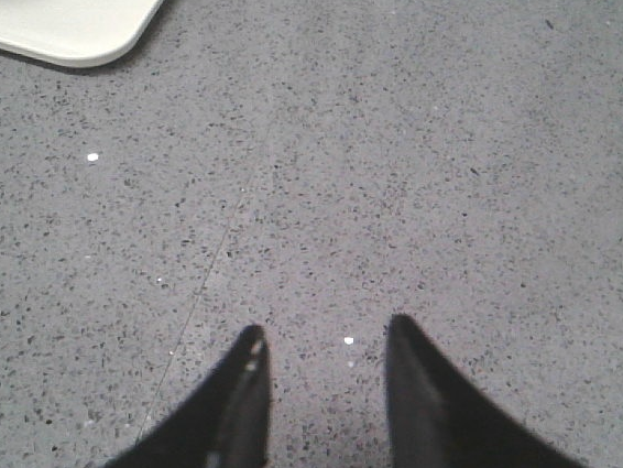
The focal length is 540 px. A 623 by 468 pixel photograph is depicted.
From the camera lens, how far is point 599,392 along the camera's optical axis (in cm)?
25.6

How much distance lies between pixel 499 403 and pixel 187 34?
276mm

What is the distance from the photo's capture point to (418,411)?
83 millimetres

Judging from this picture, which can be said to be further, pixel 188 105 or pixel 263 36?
pixel 263 36

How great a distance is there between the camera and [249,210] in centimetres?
28.0

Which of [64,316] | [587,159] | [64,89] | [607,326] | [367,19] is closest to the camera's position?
[64,316]

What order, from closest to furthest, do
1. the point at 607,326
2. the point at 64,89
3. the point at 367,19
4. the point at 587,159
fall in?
the point at 607,326 < the point at 64,89 < the point at 587,159 < the point at 367,19

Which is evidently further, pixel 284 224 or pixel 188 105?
pixel 188 105

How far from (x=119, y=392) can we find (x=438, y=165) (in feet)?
0.672

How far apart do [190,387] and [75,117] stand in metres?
0.161

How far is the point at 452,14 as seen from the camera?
0.394m

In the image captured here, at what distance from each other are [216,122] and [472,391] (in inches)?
9.94

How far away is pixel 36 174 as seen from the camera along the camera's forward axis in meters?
0.274

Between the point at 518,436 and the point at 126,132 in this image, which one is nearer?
the point at 518,436

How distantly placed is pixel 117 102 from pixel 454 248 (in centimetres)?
20.2

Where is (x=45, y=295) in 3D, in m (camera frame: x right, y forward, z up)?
(-0.116, 0.243, -0.027)

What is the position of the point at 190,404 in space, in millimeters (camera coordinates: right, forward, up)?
(-18, 83, -26)

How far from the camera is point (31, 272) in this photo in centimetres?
24.8

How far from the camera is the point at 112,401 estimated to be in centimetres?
22.5

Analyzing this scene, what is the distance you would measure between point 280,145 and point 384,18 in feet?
0.478

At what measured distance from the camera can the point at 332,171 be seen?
0.990 feet

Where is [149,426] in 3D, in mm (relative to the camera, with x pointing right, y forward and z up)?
(-64, 222, -76)

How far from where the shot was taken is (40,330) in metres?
0.235
